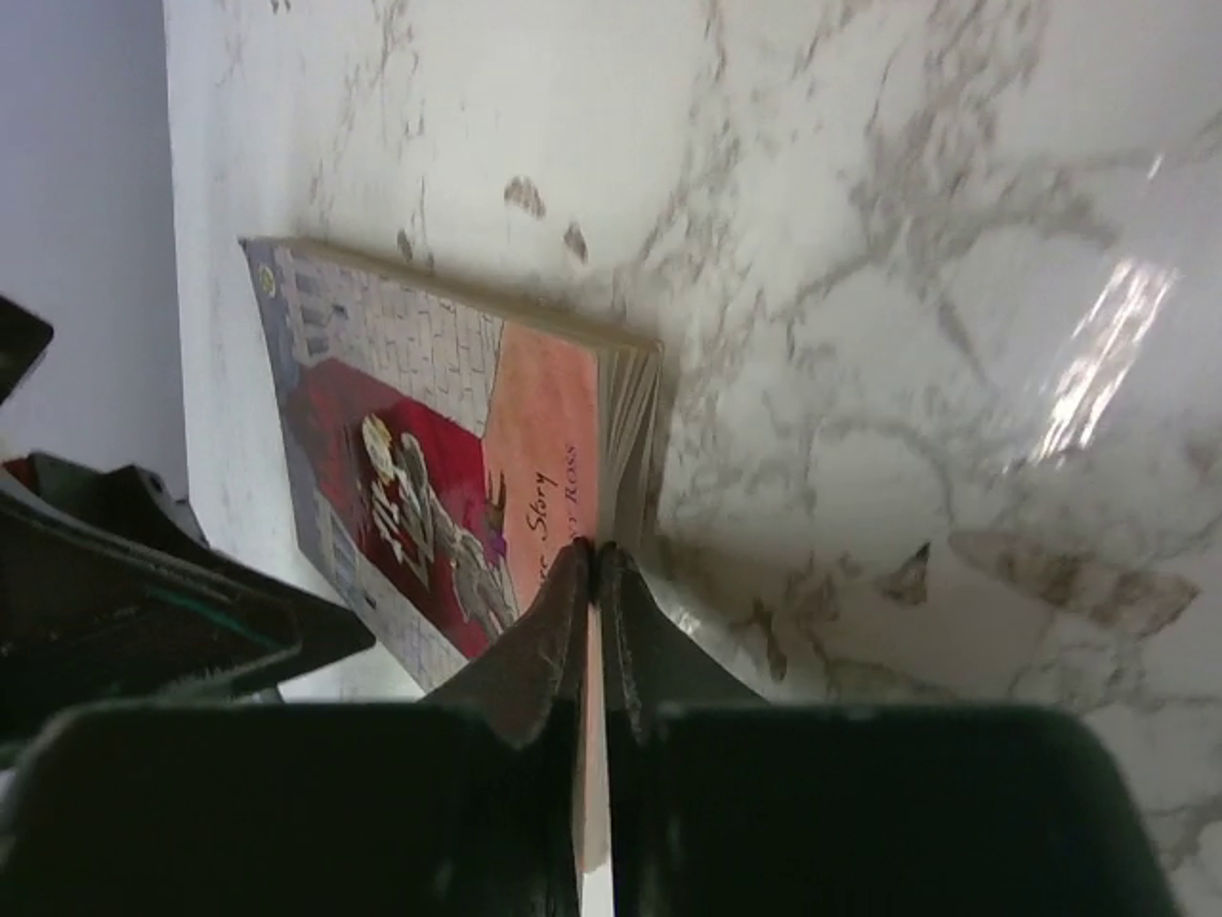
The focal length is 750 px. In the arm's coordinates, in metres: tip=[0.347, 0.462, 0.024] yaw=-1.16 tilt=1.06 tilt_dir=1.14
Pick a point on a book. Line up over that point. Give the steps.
Book: at (440, 440)
Going straight down, the gripper lands at: (631, 556)
Gap right in the image ≈ -0.058 m
Gap up in the image ≈ 0.020 m
Image right, in the arm's axes = (cos(yaw), sin(yaw)) = (cos(-1.16), sin(-1.16)) = (0.399, -0.917)
Image up, in the arm's axes = (-sin(yaw), cos(yaw)) = (0.917, 0.399)
Move = gap right × image right + gap up × image up = -0.058 × (0.399, -0.917) + 0.020 × (0.917, 0.399) = (-0.005, 0.061) m
Goal = tip + move = (0.347, 0.462) + (-0.005, 0.061) = (0.342, 0.523) m
Distance to move = √((-0.005)² + 0.061²) = 0.061 m
Lined up already (within 0.02 m)? 0.061 ≥ 0.02, so no
